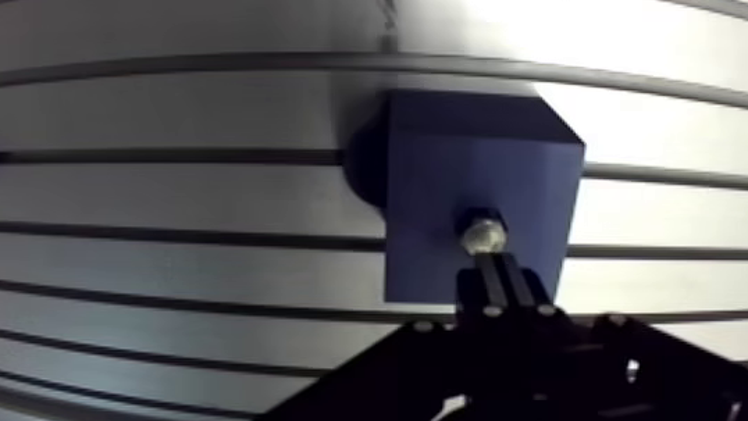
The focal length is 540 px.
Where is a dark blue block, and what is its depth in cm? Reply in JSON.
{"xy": [485, 152], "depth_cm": 19.1}
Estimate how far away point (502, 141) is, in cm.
19.0
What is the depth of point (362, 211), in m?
0.282
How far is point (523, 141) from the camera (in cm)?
19.0
